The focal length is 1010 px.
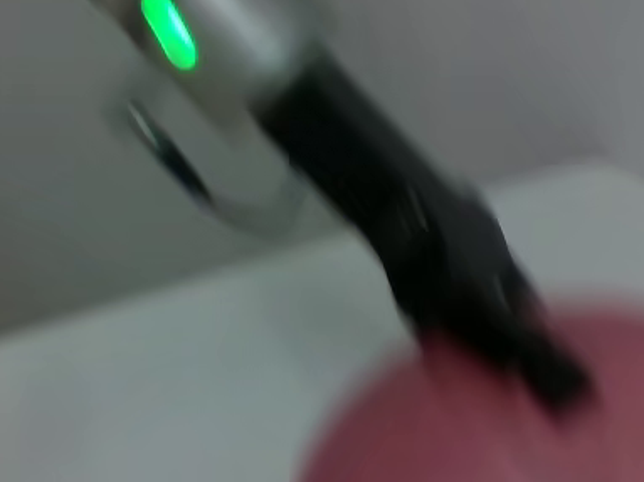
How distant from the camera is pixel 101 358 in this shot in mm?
617

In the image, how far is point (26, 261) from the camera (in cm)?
105.6

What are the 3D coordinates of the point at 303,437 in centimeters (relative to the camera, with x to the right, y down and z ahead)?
(-0.9, 9.9, 51.0)

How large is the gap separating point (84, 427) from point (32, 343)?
11.6 centimetres

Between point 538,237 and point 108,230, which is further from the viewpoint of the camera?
point 108,230

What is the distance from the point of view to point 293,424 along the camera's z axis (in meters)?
0.522

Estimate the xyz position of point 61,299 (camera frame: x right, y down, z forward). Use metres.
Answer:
(-0.278, 0.063, 1.080)

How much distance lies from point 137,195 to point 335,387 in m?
0.531

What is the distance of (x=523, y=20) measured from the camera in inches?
31.69

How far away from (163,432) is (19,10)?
533 millimetres

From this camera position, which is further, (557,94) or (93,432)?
(557,94)

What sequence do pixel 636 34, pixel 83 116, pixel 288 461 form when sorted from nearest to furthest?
pixel 288 461
pixel 636 34
pixel 83 116

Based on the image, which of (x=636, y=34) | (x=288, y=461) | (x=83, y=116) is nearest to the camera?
(x=288, y=461)

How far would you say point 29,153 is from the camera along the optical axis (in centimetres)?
99.7

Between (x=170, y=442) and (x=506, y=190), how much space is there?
322 millimetres

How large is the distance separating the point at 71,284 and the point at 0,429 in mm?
515

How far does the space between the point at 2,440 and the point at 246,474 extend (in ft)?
0.502

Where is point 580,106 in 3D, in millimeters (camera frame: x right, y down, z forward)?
(194, -101, 772)

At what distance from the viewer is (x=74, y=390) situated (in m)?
0.591

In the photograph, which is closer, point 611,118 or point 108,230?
point 611,118

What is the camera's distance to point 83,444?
1.772 feet

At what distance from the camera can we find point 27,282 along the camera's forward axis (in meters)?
1.069

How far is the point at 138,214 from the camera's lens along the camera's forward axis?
3.389ft
